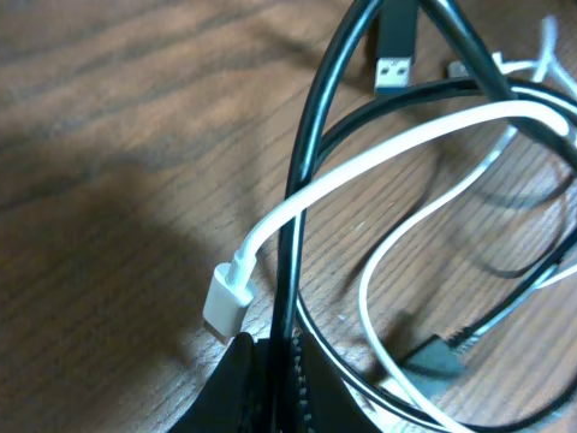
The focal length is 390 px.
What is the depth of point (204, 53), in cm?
12.7
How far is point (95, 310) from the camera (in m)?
0.108
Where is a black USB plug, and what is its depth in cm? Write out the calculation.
Location: (396, 60)
Edges: (376, 46), (415, 48)
Size in pixels = √((415 - 376)² + (48 - 46)²) = 39 px
True size ≈ 1.4 cm
Distance = focal length × true size / size in pixels = 390 × 1.4 / 39 = 14.0 cm
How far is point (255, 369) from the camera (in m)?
0.083
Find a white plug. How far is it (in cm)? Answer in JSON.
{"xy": [227, 298], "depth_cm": 10.0}
